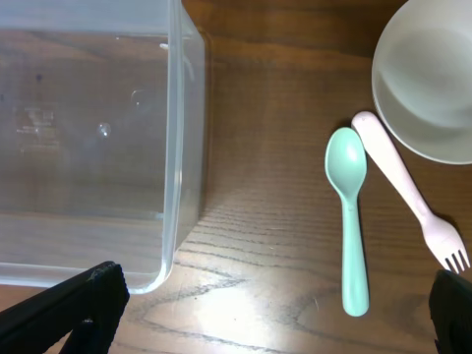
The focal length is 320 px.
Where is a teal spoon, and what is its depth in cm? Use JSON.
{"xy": [345, 158], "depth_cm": 26.0}
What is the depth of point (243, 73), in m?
0.26
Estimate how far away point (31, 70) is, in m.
0.27
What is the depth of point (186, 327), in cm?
28.9
